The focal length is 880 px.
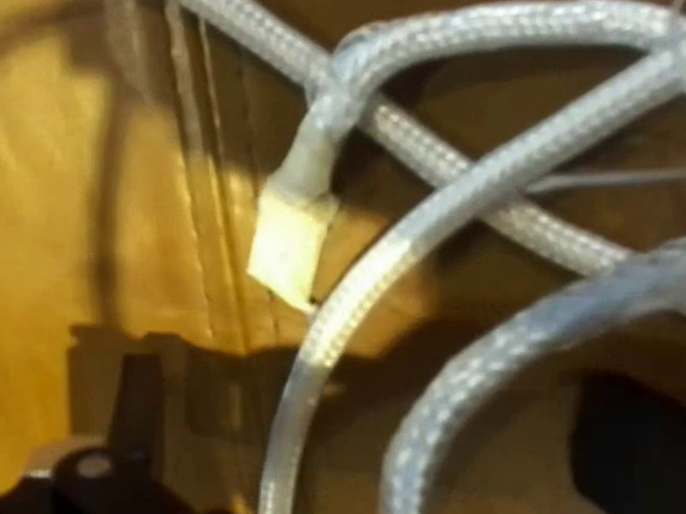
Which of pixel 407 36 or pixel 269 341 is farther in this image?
pixel 269 341

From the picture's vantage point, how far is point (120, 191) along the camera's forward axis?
0.149 meters

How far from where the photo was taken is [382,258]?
146mm

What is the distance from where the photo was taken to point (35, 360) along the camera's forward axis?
0.154 m

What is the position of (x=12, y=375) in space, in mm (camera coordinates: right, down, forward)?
(-60, 22, 154)

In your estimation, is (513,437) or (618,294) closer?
(618,294)

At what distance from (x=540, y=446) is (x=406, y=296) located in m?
0.037

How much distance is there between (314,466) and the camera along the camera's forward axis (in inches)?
6.44

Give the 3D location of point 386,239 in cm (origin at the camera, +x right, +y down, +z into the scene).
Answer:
(0.7, -0.3, 14.6)

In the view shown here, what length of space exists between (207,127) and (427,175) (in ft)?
0.122

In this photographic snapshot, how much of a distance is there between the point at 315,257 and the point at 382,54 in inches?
1.41

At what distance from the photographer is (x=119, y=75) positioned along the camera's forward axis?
0.477 feet

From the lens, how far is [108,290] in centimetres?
15.3

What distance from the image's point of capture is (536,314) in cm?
14.3

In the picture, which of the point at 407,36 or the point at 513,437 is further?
the point at 513,437

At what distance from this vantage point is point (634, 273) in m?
0.143

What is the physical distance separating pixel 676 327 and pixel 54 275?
0.352ft

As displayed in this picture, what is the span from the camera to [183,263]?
0.153 m

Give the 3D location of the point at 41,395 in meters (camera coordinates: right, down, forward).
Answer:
(-0.055, 0.025, 0.155)

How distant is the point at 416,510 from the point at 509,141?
61 millimetres

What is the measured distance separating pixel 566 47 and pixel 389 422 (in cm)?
6.9
